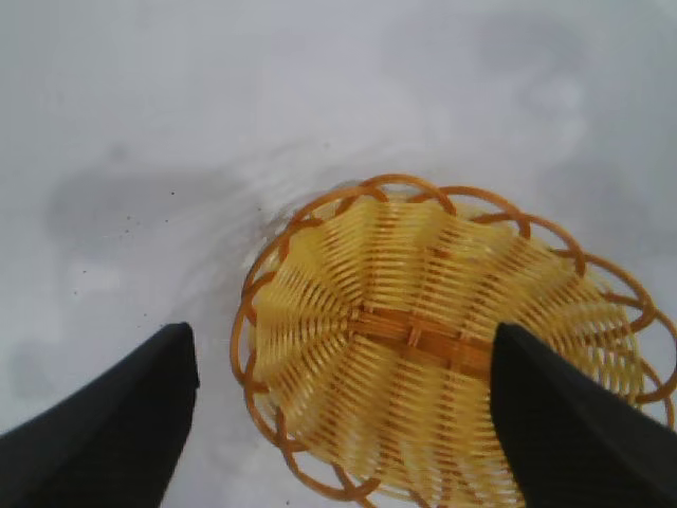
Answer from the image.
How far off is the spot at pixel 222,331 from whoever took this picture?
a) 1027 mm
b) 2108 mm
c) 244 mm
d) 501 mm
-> c
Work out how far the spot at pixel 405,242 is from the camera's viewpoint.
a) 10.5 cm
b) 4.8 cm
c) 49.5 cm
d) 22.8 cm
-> d
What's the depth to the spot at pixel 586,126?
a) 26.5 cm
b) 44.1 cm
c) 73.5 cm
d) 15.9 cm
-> a
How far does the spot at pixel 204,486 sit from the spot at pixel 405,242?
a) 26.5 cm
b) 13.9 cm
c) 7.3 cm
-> b
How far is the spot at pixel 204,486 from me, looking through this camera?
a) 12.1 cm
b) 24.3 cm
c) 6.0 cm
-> b
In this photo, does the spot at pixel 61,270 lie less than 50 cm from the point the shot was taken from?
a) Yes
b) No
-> a
